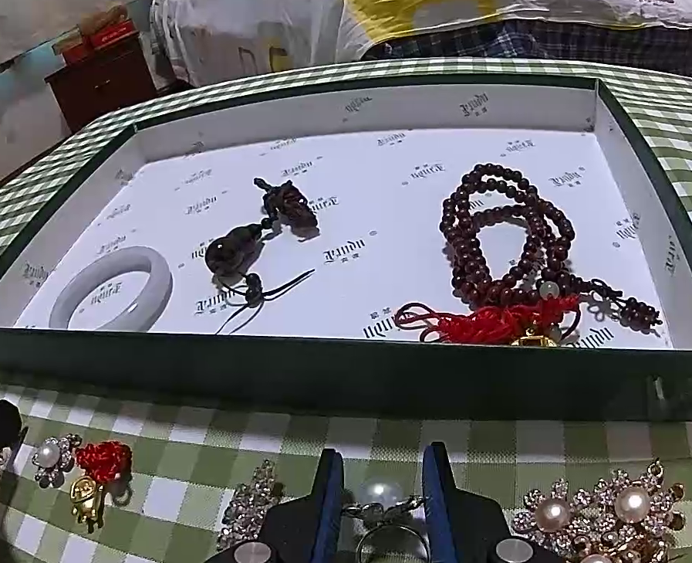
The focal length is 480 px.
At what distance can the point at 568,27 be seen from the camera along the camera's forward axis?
1.990 feet

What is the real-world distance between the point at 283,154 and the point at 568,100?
17.9 cm

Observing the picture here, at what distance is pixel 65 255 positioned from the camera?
0.270 m

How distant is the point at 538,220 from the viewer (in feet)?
0.593

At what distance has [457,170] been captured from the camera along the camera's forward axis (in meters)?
0.241

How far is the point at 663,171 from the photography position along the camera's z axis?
0.511ft

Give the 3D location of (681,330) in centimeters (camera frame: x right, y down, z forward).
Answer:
(11.1, 1.3, 12.9)

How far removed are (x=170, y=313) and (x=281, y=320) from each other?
55mm

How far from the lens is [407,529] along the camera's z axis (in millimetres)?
113

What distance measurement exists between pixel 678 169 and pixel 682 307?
13.9 centimetres

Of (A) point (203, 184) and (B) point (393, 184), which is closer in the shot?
(B) point (393, 184)

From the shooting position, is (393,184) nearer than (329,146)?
Yes

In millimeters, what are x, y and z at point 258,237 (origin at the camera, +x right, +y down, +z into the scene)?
(-41, -21, 217)

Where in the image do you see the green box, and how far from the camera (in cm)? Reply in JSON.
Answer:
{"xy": [347, 381], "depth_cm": 13.2}

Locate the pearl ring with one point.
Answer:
(389, 535)

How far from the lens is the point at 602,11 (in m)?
0.612

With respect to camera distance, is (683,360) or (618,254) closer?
(683,360)

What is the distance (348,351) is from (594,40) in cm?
78.6

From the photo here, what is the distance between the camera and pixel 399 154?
0.264m
